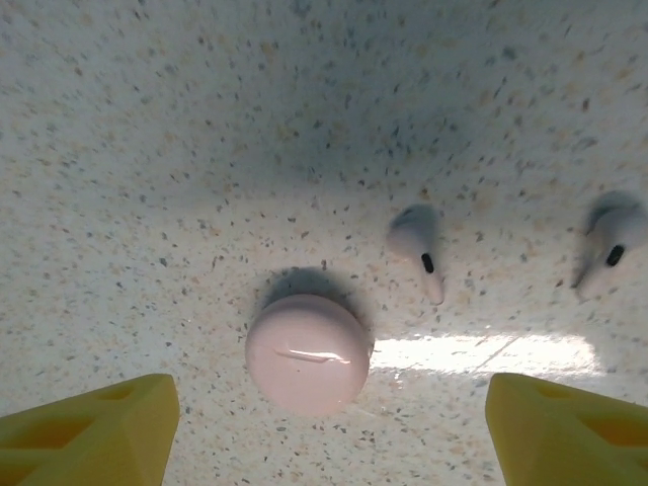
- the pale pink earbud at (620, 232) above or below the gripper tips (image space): above
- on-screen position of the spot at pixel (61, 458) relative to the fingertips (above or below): below
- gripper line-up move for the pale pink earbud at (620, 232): right: 0.092 metres and up: 0.021 metres
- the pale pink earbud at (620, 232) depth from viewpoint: 0.124 metres
